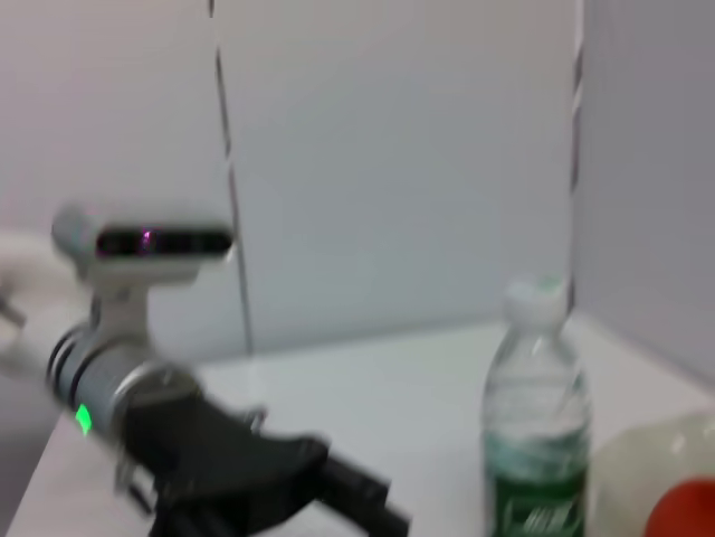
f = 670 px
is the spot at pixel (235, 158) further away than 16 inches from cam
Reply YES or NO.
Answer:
YES.
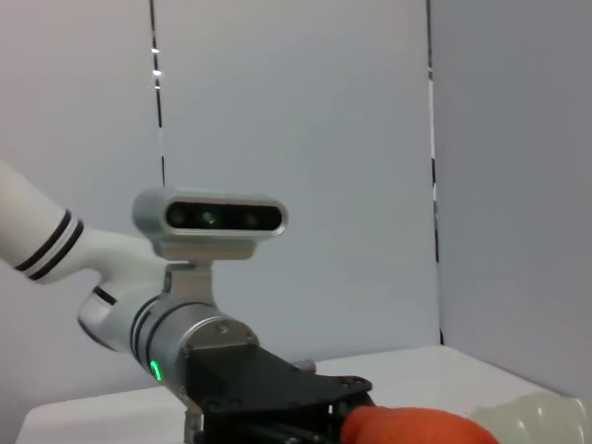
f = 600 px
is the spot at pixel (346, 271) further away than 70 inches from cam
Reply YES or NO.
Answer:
NO.
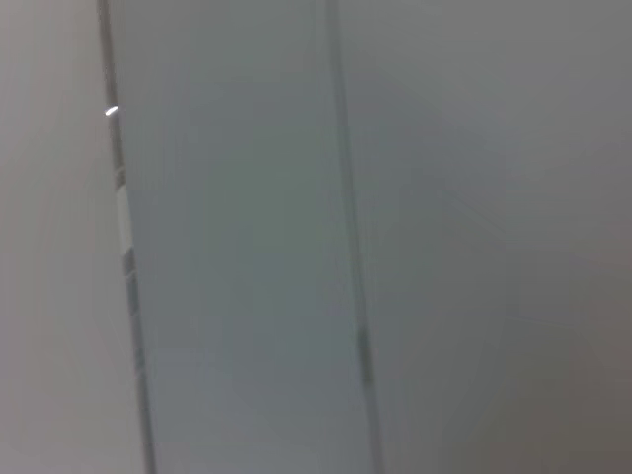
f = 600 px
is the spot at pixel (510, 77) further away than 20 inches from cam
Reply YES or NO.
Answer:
NO.
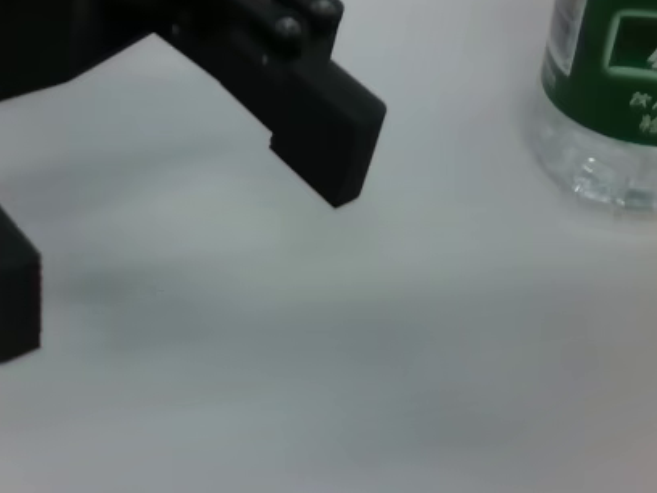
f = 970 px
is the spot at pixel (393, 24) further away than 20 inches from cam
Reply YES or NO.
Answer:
NO.
